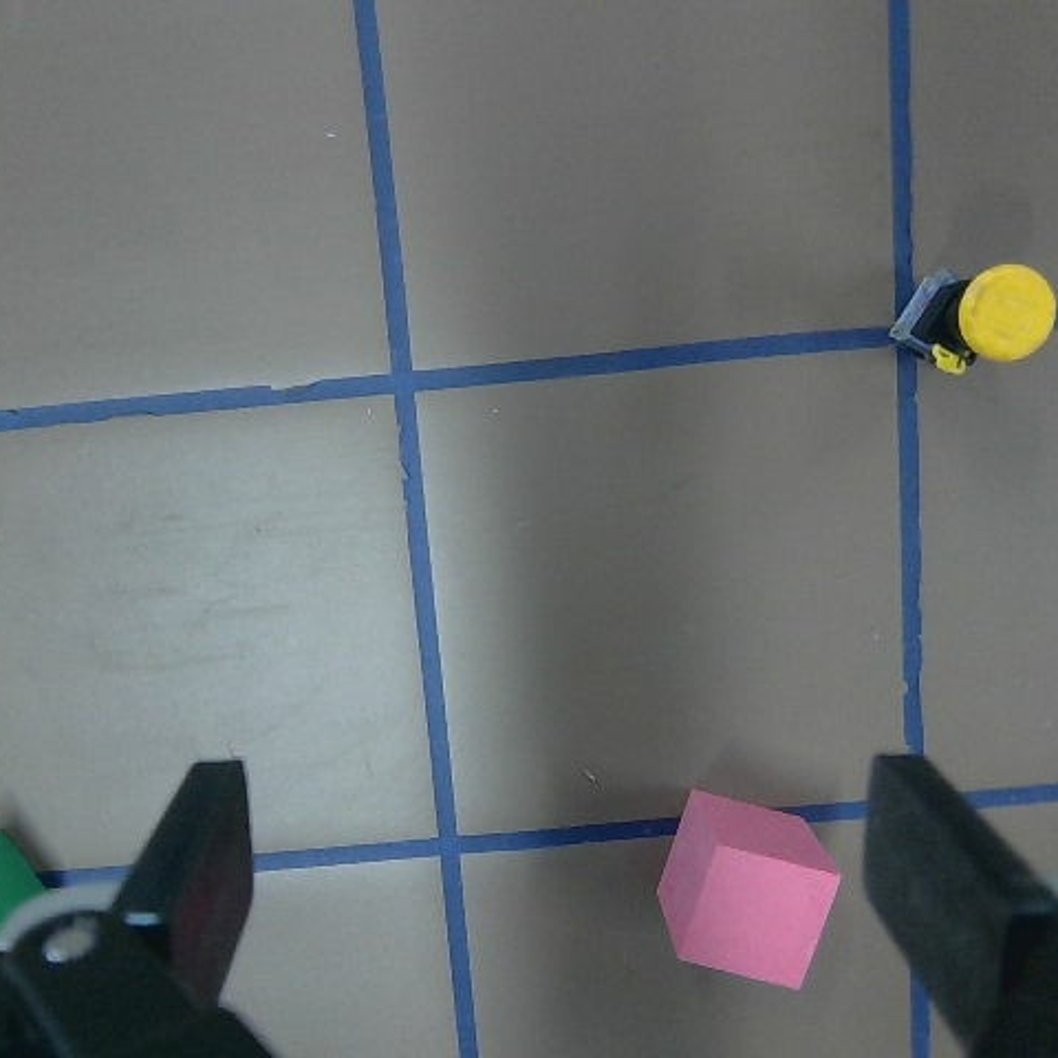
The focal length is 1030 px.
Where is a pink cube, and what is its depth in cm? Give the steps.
Position in the image: (746, 893)
Endpoints: (666, 868), (828, 911)
Size in the image = √((828 − 666)² + (911 − 868)²) = 168 px
Actual size ≈ 7.8 cm
Depth = focal length × actual size ÷ size in the image = 1030 × 7.8 ÷ 168 = 47.8 cm
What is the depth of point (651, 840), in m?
0.53
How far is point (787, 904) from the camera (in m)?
0.47
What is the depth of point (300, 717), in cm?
52.0
